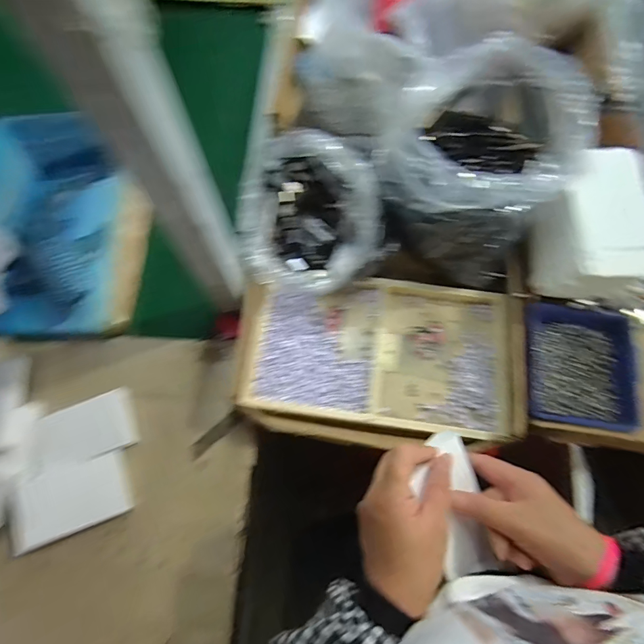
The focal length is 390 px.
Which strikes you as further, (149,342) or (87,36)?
(87,36)

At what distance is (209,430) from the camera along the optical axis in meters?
0.495

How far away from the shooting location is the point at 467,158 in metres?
0.527

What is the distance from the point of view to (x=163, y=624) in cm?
43.3

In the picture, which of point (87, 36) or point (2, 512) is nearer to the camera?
point (2, 512)

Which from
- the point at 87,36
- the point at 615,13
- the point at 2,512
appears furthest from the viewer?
the point at 87,36

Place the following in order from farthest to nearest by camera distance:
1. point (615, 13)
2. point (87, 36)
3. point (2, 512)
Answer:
point (87, 36) → point (615, 13) → point (2, 512)

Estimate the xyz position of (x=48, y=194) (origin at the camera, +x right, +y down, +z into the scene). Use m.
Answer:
(-0.388, -0.180, 0.551)

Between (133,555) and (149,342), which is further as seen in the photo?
(149,342)

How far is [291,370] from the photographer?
0.498 meters

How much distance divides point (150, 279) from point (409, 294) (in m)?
0.365

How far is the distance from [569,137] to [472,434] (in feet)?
1.154

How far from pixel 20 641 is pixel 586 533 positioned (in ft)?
1.933

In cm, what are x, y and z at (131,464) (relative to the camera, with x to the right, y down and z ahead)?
(-23.7, 17.7, 48.5)

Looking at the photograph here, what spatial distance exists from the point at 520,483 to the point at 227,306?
37.0 cm

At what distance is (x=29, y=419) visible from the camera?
1.605ft

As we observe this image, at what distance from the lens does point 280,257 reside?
1.681 ft

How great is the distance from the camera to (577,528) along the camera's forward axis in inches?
11.66

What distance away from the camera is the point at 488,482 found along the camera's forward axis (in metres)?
0.343

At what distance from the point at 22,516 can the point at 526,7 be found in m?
0.900

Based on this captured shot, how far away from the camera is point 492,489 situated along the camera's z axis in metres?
0.342

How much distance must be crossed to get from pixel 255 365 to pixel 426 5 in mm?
627

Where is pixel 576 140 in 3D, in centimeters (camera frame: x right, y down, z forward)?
(27.7, -19.7, 42.2)
